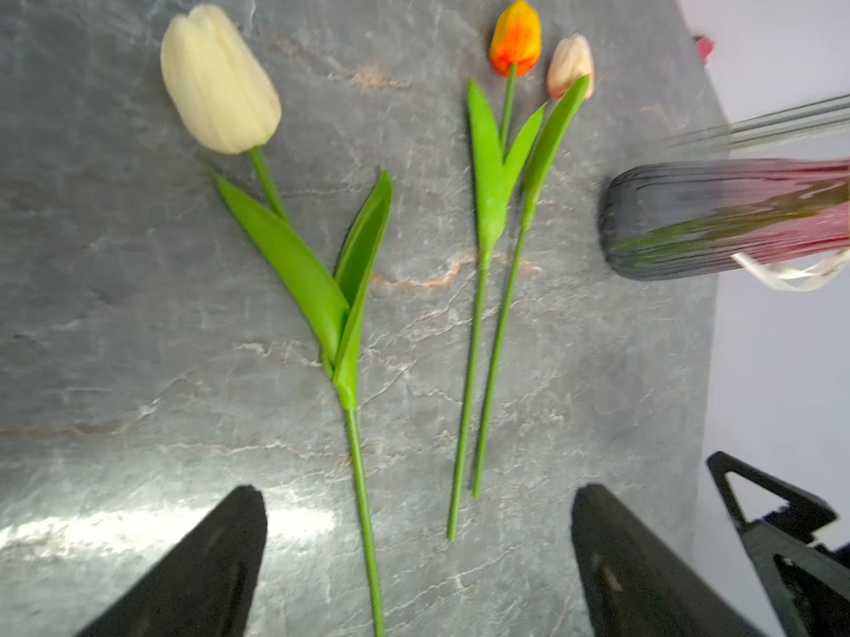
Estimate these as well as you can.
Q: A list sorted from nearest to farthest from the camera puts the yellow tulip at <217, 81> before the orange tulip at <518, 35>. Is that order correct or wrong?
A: correct
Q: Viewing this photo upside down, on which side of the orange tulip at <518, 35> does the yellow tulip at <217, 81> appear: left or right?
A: right
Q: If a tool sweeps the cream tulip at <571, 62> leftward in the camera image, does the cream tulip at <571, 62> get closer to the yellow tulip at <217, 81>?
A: yes
